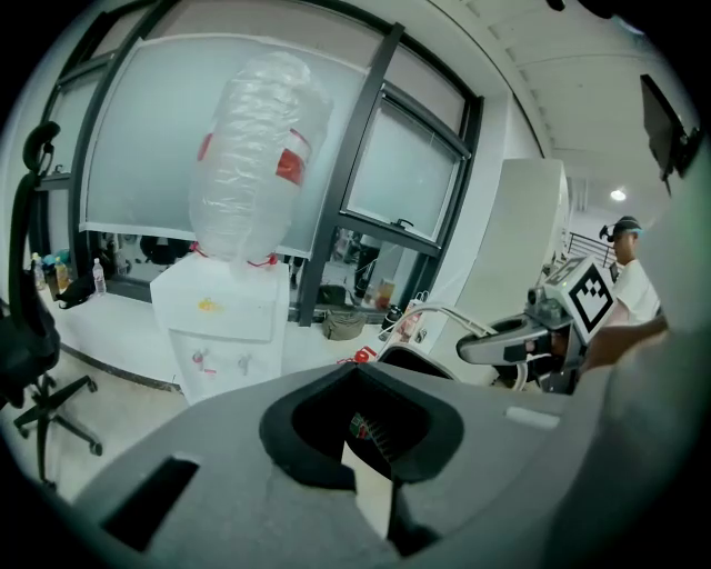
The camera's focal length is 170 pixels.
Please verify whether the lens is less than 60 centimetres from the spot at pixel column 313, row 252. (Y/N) N
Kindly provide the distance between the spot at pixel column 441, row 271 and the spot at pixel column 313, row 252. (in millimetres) ~1004 millimetres
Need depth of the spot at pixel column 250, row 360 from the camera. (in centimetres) That's 37.2 centimetres.
